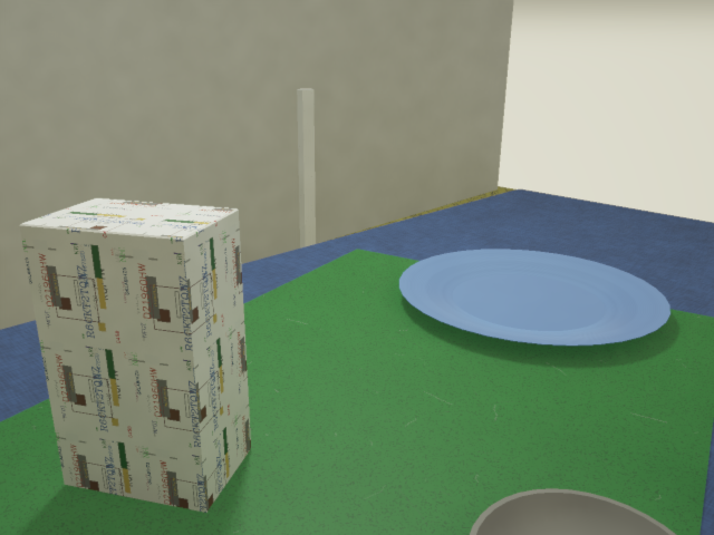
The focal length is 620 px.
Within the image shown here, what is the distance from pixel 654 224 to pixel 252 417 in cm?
76.1

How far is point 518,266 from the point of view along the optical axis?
2.405ft

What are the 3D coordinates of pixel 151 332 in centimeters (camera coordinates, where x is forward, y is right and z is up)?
(32.0, -10.6, -3.4)

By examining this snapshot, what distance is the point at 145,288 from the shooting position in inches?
12.29

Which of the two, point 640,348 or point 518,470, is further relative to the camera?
point 640,348

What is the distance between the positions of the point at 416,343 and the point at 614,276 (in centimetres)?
27.1

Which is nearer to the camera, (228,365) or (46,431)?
(228,365)

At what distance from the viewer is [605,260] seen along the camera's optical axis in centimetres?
79.2

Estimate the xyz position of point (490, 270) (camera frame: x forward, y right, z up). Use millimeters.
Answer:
(726, 155, -3)

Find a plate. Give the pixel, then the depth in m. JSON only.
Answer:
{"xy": [534, 297], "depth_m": 0.656}

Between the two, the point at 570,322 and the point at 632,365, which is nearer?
the point at 632,365

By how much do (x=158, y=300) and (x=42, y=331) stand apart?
0.255ft

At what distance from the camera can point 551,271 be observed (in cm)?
72.0

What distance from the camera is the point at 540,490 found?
0.336m

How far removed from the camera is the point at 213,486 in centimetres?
35.7

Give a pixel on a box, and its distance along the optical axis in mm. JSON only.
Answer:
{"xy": [143, 346], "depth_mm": 324}

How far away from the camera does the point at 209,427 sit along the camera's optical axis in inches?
13.54

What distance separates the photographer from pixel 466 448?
411 mm

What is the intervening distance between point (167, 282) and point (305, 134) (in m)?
2.264
